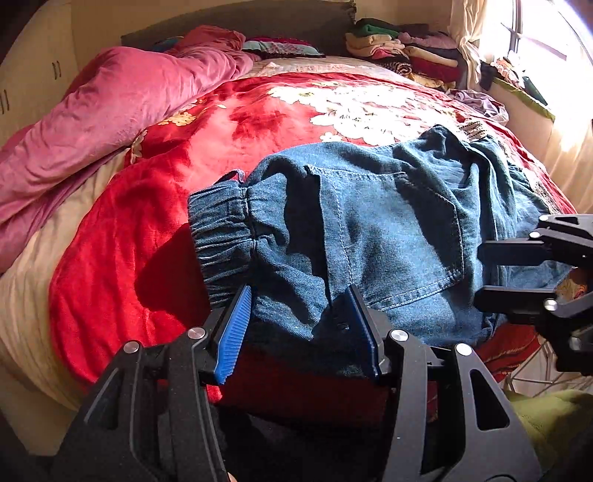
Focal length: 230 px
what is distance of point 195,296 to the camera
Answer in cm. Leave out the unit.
13.4

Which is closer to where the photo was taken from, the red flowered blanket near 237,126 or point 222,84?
red flowered blanket near 237,126

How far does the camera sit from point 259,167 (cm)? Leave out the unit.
13.8

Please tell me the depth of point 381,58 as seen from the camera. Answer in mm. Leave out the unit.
1236

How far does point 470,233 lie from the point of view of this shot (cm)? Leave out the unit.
13.6

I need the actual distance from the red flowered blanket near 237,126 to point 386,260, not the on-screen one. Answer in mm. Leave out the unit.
266

